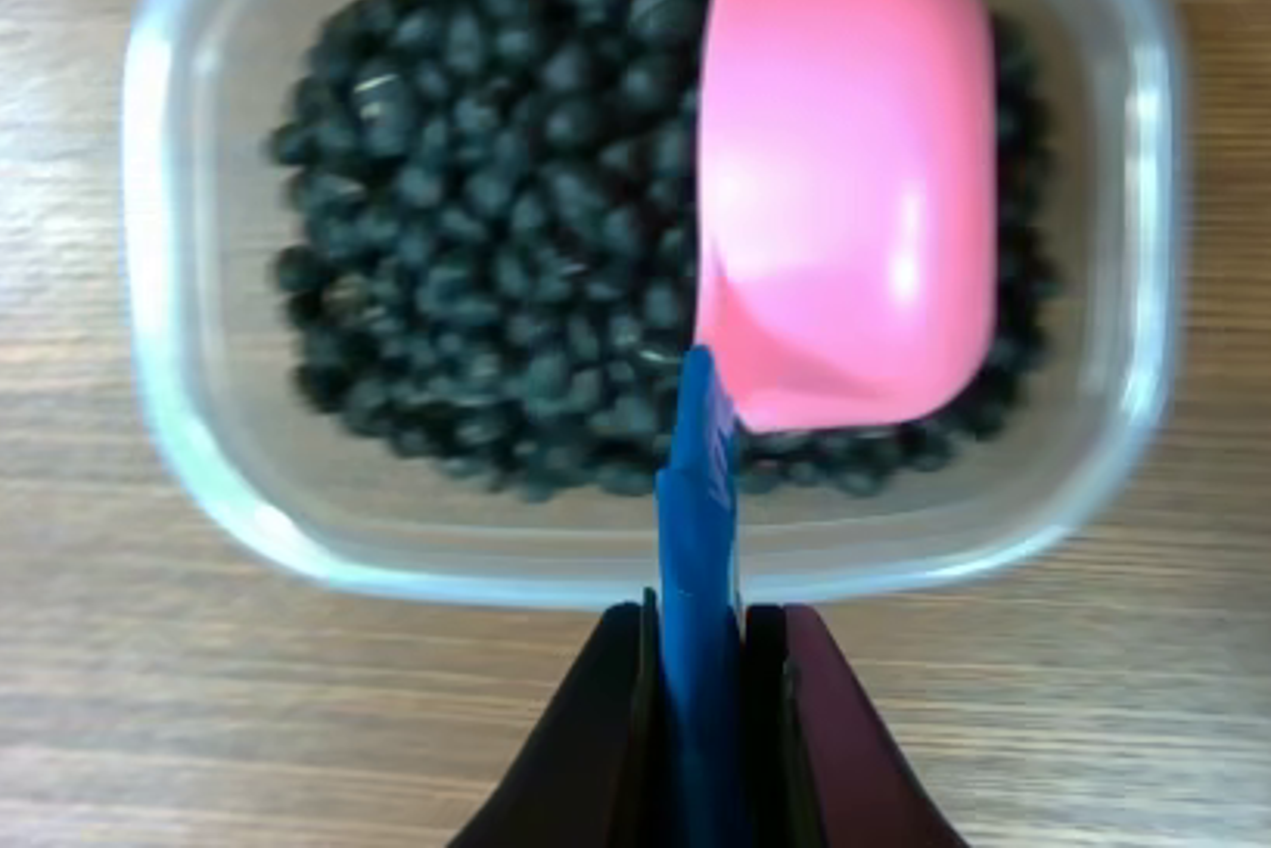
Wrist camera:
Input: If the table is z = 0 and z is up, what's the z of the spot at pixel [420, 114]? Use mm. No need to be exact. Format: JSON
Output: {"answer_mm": 53}
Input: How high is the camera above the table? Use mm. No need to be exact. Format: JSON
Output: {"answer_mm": 225}
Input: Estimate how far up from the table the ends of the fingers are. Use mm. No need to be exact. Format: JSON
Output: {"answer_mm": 133}
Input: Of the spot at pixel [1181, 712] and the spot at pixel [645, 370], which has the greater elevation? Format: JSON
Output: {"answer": "spot at pixel [645, 370]"}
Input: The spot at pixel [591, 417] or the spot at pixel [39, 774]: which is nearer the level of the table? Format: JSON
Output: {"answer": "spot at pixel [39, 774]"}
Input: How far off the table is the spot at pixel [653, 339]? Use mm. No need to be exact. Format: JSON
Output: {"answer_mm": 55}
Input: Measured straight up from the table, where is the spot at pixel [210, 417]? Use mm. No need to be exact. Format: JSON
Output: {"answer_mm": 72}
